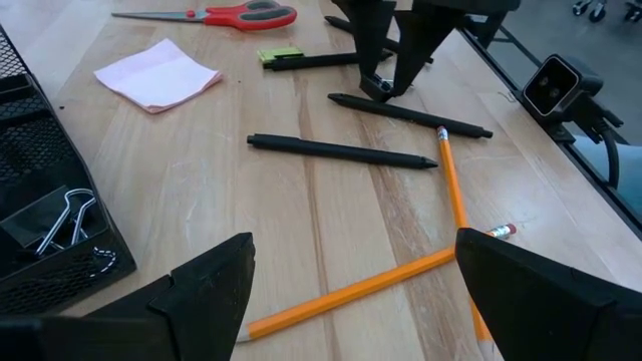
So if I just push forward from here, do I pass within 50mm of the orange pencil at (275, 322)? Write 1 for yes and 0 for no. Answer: 0
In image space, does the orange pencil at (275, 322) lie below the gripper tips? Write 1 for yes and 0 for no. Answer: 1
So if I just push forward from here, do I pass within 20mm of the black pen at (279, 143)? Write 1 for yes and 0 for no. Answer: 0
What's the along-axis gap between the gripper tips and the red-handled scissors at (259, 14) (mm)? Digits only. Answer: 309
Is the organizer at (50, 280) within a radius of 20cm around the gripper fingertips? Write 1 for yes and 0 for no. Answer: 1
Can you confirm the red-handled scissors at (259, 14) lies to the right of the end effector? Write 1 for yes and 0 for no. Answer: 0
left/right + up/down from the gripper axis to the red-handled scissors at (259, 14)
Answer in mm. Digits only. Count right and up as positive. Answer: -83, 111
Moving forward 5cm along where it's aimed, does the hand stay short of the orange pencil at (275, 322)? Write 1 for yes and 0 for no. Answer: 0
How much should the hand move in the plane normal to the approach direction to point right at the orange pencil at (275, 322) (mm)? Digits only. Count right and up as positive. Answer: -34, -61
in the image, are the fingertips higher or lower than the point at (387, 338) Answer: higher
